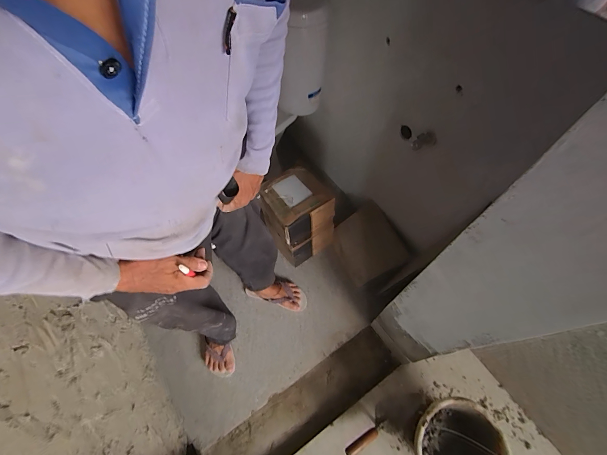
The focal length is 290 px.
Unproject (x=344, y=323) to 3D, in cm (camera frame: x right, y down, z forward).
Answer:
(16.2, 37.5, 111.9)

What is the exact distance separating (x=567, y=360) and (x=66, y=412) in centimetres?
119.5

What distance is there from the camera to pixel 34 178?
160 millimetres

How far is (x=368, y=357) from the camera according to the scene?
1054 mm

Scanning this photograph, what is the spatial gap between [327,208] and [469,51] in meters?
0.562

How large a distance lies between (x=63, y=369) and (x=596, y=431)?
133.6 centimetres

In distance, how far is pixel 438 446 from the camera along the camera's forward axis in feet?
2.746

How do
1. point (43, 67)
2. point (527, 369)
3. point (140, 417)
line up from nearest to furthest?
point (43, 67)
point (140, 417)
point (527, 369)

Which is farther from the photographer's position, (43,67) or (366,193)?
(366,193)

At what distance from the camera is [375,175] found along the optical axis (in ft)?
3.604

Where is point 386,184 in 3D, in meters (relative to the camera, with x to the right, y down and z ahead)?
(0.314, -0.165, 1.084)

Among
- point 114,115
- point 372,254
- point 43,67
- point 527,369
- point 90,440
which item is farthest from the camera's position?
point 372,254

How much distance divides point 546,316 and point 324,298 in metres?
0.836

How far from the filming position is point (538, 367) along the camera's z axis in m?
0.852

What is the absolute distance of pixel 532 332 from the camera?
423 millimetres

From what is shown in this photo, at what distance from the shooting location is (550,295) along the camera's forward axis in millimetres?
387

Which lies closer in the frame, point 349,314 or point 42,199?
point 42,199

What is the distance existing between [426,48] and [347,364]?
1.011 m

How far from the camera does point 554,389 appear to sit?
2.723 feet

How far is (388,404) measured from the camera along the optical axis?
3.182ft

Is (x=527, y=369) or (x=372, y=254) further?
(x=372, y=254)

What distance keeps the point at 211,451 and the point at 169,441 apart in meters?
0.169

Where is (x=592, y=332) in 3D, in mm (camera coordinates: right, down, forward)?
(720, 262, 714)
